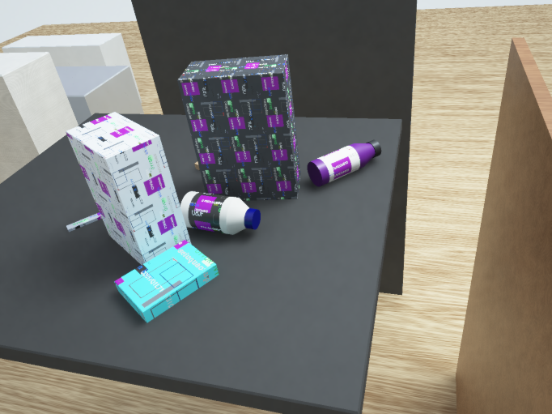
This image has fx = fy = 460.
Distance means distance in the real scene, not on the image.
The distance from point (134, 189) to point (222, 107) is 7.0 inches.
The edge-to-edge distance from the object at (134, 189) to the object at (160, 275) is 0.2 inches.
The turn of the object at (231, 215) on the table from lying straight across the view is 22°.
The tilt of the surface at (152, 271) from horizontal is 0°.
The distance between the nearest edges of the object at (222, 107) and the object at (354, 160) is 0.6 inches.
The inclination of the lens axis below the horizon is 36°.
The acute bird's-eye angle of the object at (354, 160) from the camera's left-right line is 31°.
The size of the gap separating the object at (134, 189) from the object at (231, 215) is 0.3 inches.
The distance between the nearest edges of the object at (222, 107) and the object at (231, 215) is 1.2 inches.
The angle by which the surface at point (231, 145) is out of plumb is 0°.
